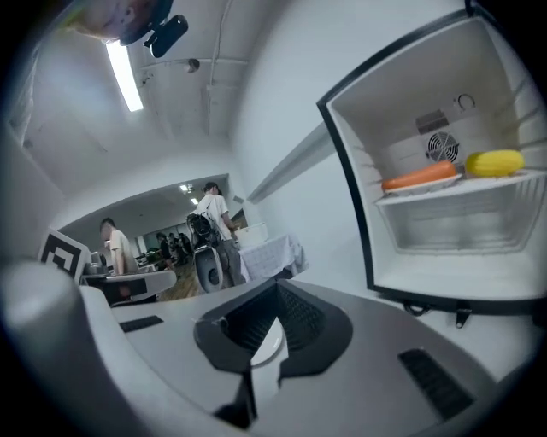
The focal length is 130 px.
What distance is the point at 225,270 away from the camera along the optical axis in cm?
113.8

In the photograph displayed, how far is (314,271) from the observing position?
49.3 cm

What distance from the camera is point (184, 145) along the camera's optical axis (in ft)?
6.861

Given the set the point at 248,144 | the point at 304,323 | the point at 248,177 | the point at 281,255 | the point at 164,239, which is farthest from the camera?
the point at 164,239

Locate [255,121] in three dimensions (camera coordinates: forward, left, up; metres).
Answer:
(1.293, 0.246, 1.108)

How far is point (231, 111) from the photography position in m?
1.904

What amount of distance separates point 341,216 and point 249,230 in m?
0.952

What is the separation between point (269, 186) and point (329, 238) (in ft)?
3.513

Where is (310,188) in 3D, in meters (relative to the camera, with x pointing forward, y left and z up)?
(1.110, -0.295, 0.255)

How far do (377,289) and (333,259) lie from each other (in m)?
0.324

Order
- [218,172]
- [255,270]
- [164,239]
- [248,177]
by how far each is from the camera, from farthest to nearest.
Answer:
[164,239], [218,172], [248,177], [255,270]

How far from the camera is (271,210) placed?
191.5 centimetres

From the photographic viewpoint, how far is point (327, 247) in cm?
111.1

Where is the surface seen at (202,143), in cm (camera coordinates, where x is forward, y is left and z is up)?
(225.3, 155.3, 151.7)

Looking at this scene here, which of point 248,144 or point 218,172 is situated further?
point 218,172

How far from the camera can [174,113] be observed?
1.562 m

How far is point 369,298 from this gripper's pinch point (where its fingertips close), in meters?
0.321

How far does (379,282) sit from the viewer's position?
218mm

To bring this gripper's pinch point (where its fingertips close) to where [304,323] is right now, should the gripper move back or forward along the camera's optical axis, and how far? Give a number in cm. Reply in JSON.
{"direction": "back", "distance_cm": 3.7}

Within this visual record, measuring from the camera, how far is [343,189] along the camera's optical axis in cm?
83.6

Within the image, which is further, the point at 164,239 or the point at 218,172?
the point at 164,239

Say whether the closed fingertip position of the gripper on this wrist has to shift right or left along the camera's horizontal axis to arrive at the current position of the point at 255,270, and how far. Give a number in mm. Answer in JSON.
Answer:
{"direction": "left", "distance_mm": 209}

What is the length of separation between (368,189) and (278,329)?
36.9cm

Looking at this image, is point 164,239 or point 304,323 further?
point 164,239

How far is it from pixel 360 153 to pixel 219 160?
272.7cm

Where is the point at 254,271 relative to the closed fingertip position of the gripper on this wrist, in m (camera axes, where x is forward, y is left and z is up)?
(1.133, 0.225, -0.503)

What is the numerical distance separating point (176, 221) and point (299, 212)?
460.2 centimetres
